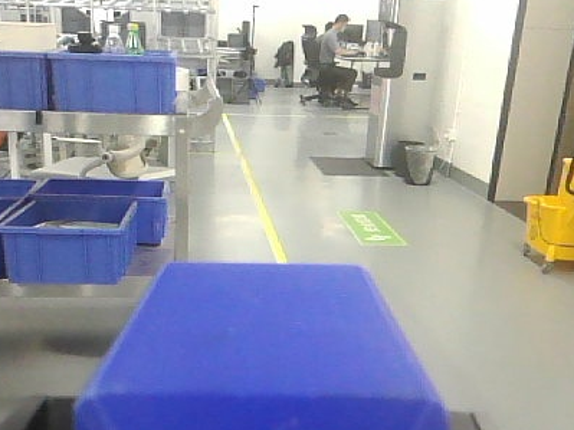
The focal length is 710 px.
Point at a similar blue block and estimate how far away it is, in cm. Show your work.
Location: (108, 84)
Edges: (52, 83), (174, 83)
Apparent size = 174 - 52 = 122 px
Physical size ≈ 32.1 cm
Depth = focal length * physical size / apparent size = 710 * 32.1 / 122 = 186.8 cm
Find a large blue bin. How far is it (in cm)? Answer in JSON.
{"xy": [262, 414], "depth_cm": 8.2}
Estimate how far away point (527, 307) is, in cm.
308.1
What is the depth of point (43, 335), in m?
2.487
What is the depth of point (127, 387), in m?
0.085
